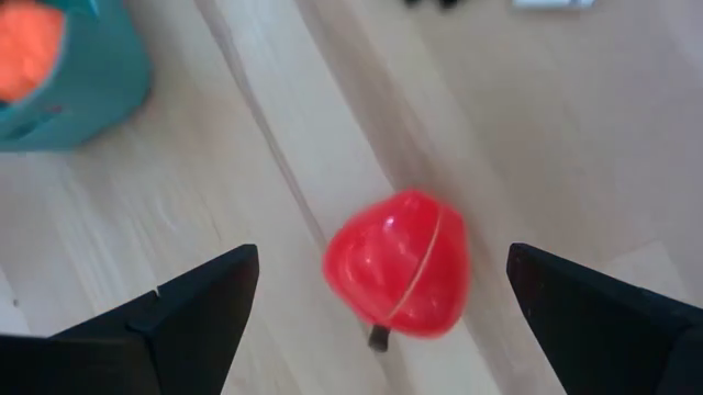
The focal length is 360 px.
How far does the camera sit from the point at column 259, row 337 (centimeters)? 18.7 cm
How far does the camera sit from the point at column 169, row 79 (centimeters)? 19.4 cm
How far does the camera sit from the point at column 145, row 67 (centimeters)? 18.3 cm
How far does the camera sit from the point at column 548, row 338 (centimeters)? 8.9 cm
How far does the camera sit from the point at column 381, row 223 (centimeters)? 13.8 cm
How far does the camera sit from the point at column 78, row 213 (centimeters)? 20.4 cm
